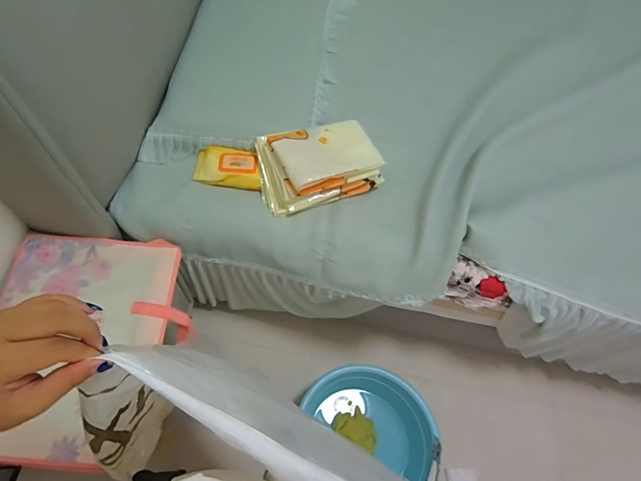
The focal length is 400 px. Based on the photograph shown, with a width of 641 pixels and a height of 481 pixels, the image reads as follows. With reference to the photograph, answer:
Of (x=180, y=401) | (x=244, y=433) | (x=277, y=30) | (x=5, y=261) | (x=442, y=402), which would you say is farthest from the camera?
(x=442, y=402)

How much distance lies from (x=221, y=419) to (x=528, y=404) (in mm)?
1321

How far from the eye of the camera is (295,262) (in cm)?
100.0

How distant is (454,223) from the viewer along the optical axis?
97.6 centimetres

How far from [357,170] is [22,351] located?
818mm

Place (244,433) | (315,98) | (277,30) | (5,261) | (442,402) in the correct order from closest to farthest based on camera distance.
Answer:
(244,433) < (5,261) < (277,30) < (315,98) < (442,402)

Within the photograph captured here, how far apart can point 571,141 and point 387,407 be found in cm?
89.9

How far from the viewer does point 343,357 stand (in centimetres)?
133.1

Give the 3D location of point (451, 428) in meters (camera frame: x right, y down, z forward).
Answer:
(0.408, 0.595, 1.331)

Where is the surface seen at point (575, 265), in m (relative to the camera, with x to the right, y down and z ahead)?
(0.618, 0.061, 1.065)

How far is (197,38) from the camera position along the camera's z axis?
1.044 m

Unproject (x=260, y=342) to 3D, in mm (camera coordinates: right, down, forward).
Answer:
(-208, 344, 1347)

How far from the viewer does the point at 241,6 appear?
0.993 meters

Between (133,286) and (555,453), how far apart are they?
1.336 m

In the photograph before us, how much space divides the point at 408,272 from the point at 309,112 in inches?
19.07

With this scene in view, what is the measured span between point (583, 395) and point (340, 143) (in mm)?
1137

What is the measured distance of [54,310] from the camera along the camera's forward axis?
0.793 feet

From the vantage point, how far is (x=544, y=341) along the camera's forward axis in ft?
3.623

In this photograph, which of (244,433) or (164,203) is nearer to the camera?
(244,433)

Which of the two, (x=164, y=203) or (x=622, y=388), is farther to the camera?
(x=622, y=388)

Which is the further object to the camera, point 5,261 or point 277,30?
point 277,30

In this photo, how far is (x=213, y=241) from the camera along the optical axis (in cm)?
96.7

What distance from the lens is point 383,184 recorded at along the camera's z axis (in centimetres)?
104.6
